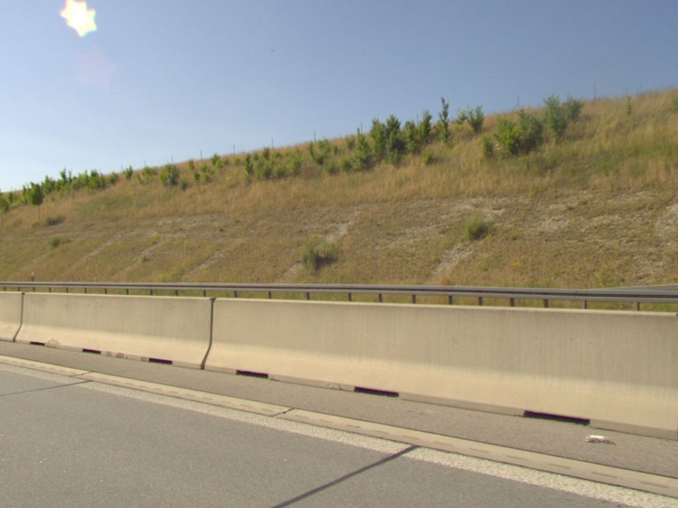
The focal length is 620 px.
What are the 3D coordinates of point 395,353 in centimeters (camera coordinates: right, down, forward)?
(63, 110, 708)

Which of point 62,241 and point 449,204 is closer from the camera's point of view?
point 449,204

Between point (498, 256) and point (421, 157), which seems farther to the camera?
point (421, 157)

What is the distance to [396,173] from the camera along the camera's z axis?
135 ft

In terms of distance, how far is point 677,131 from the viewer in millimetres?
31736

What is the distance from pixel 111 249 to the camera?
162 ft

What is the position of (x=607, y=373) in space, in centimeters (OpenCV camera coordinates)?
(240, 105, 576)

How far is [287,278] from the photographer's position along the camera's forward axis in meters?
32.8

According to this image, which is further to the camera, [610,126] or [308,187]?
[308,187]

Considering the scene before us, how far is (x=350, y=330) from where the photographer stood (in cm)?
746

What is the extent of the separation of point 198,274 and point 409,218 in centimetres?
1338

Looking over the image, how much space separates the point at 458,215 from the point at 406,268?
5212 millimetres

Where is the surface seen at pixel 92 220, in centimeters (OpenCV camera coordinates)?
(-2463, -328, 6088)

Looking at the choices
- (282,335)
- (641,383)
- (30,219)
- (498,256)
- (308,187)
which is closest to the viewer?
(641,383)

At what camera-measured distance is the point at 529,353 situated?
6162 millimetres

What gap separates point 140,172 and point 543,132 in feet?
168

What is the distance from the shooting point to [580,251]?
25.6 metres

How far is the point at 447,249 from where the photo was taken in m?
29.6

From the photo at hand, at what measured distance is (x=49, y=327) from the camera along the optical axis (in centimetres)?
1182

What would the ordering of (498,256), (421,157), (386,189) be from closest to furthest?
(498,256) → (386,189) → (421,157)

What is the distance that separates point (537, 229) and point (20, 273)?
44481 mm

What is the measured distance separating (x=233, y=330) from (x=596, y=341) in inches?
189

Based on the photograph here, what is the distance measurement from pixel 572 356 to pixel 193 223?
4455 cm
